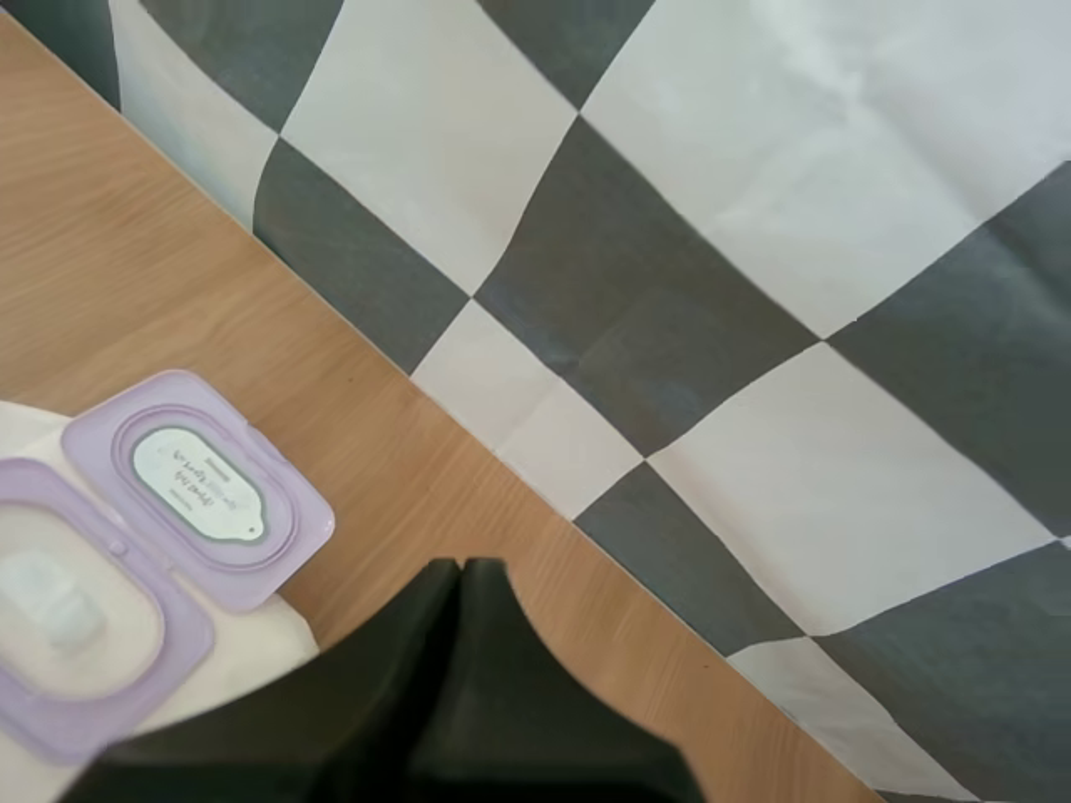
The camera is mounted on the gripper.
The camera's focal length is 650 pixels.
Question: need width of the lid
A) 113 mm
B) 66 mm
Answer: B

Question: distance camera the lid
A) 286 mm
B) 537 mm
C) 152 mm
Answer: A

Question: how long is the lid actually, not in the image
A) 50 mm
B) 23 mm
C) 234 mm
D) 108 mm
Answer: D

